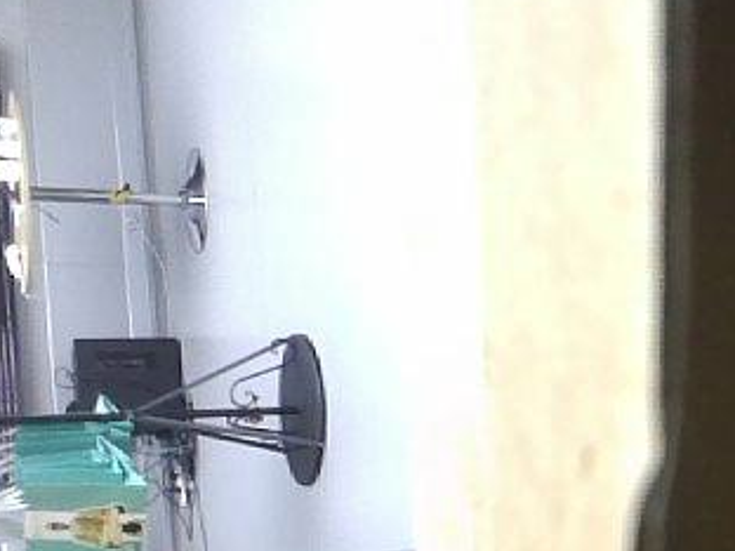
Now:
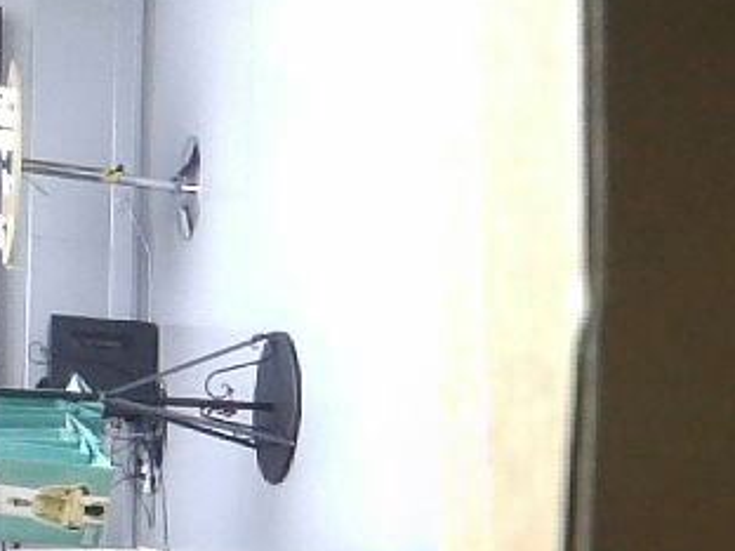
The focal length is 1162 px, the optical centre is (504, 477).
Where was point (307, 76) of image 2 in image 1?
[302, 77]
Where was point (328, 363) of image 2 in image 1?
[352, 362]
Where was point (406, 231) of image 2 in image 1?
[413, 223]
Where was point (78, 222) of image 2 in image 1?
[91, 245]
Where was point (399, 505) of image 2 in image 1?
[430, 497]
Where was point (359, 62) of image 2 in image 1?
[352, 57]
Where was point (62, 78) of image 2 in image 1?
[62, 103]
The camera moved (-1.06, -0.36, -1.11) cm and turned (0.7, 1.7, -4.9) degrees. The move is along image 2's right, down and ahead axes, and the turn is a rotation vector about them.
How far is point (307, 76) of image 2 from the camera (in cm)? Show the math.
Same point in image 1: (302, 77)
Lens distortion: small
Without the rotation = (302, 77) rotated by (-0.7, -1.7, 4.9) degrees = (302, 74)
Parallax in x = 302 − 307 = -5 px, too small to triangulate
Depth by eye ≈ 329.5 cm
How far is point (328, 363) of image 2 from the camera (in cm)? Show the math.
Same point in image 1: (352, 362)
Lens distortion: small
Without the rotation = (352, 362) rotated by (-0.7, -1.7, 4.9) degrees = (327, 362)
Parallax in x = 327 − 328 = -1 px, too small to triangulate
Depth by eye ≈ 315.7 cm
